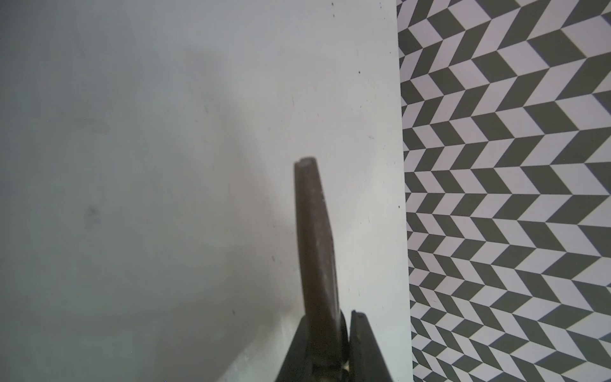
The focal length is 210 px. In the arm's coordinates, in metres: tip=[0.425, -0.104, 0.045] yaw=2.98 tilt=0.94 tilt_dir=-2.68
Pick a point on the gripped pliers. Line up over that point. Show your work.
Gripped pliers: pixel (314, 231)
Spot straight below the gripper: (281, 298)
Offset right in the picture ≈ -0.027 m, after correcting for the viewing angle (in raw pixels, the point is right of the landing spot)
Offset up in the picture ≈ 0.040 m
Picture right, in the arm's axes = (cos(yaw), sin(yaw)) = (cos(2.98), sin(2.98)) = (-0.987, 0.161)
Picture up, in the arm's axes = (-sin(yaw), cos(yaw)) = (-0.161, -0.987)
Move = offset right × picture right + offset up × picture up = -0.027 × (-0.987, 0.161) + 0.040 × (-0.161, -0.987) = (0.020, -0.044) m
New position = tip + move = (0.425, -0.104) + (0.020, -0.044) = (0.445, -0.148) m
Distance to move = √(0.020² + (-0.044)²) = 0.048 m
Lined up before moving (within 0.02 m)? 0.048 ≥ 0.02, so no
